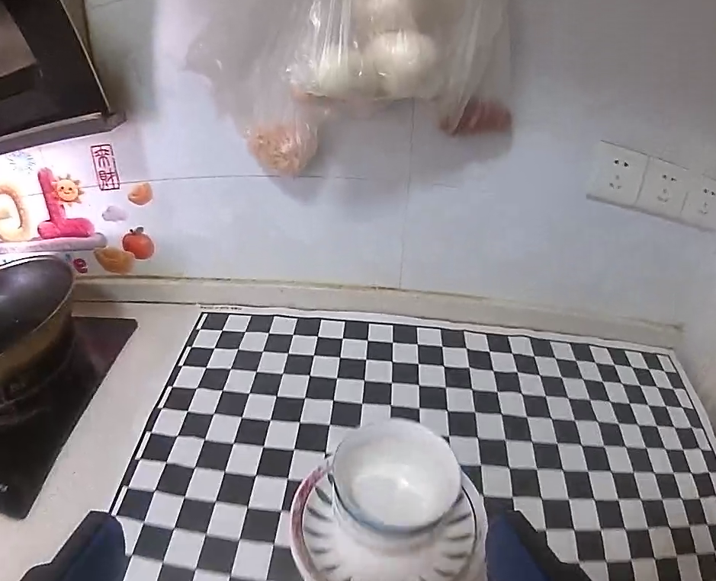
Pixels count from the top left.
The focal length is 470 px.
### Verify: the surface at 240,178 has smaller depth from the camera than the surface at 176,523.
No

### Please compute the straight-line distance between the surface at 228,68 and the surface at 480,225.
Roughly 40 cm.

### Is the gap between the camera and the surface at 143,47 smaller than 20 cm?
No

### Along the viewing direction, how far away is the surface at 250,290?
72 cm or so.

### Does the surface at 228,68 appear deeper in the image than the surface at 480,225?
No

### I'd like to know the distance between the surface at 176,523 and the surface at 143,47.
Somewhere around 59 cm.

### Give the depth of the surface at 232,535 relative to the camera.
About 40 cm from the camera.

